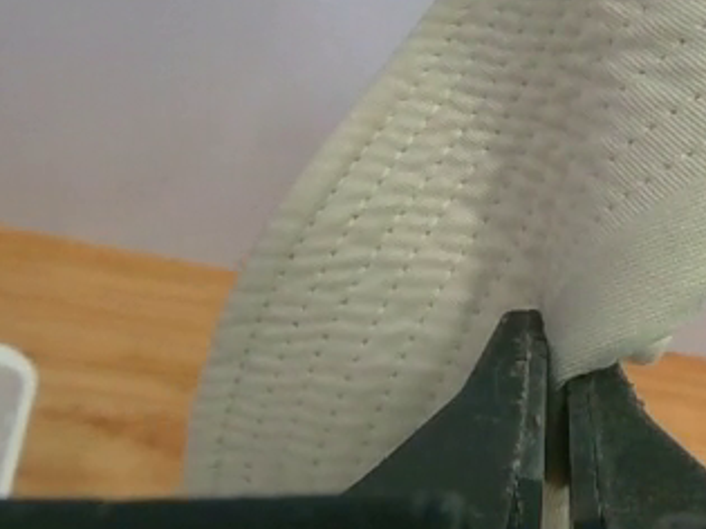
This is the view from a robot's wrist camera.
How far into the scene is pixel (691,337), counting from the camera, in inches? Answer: around 34.6in
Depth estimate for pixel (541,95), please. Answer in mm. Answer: around 128mm
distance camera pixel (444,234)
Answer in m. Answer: around 0.138m
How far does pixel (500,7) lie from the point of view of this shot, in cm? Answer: around 13.0cm
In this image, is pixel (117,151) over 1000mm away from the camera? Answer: no
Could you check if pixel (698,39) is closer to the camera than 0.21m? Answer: yes
